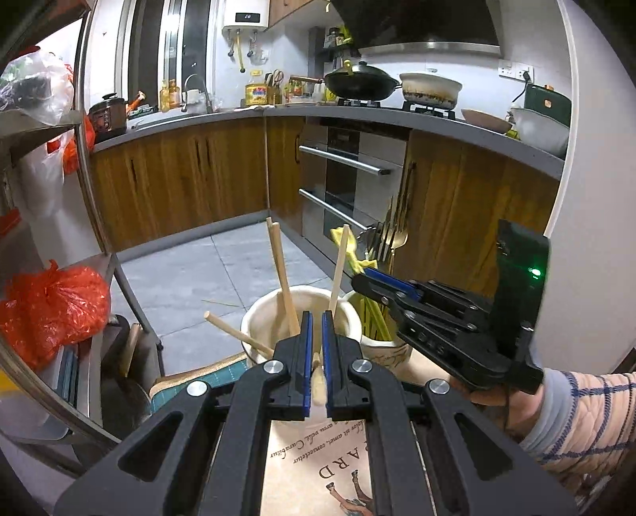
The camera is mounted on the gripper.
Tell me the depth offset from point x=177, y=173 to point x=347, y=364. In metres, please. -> -1.104
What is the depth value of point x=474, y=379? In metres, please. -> 0.112
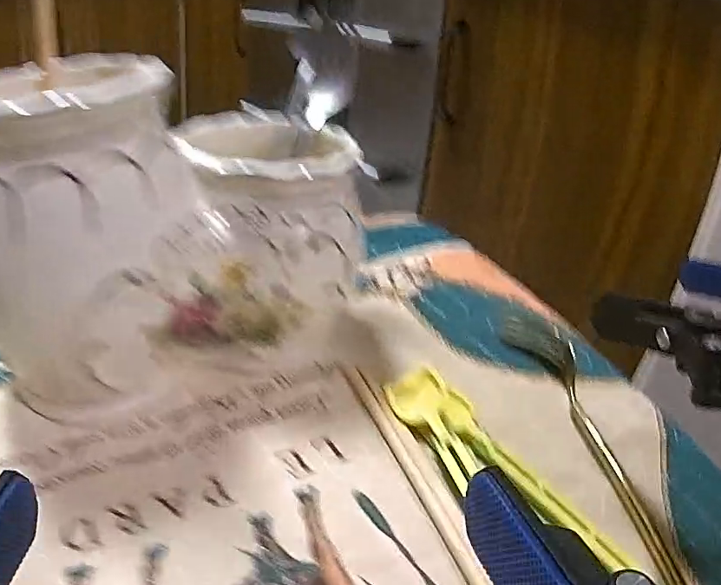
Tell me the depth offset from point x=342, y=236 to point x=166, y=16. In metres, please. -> 1.131
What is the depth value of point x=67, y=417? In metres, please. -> 0.188
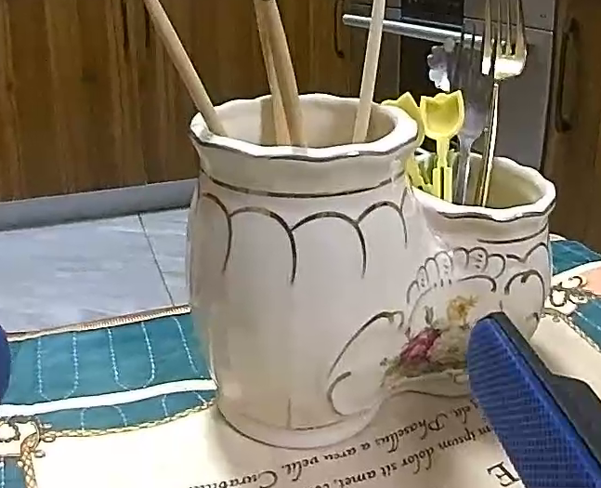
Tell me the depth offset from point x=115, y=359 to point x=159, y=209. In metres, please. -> 1.406
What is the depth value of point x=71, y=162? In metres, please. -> 1.510
